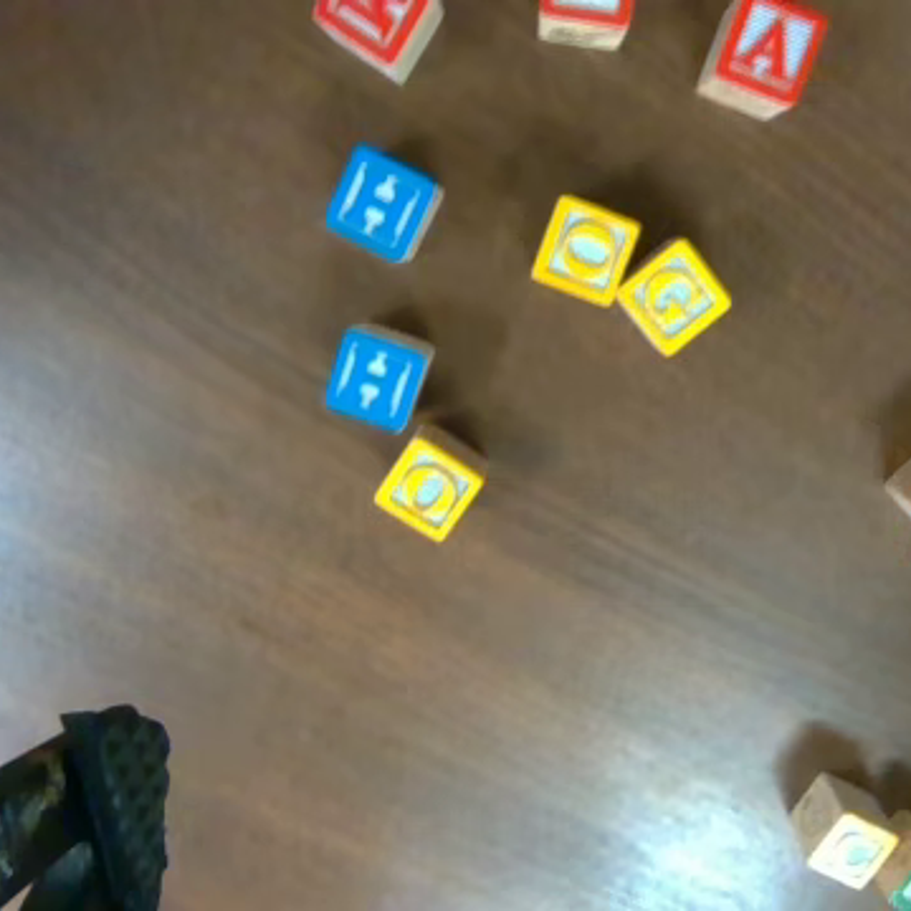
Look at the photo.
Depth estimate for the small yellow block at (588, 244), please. Roughly 11.3 inches
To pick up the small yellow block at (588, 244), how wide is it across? Roughly 1.2 inches
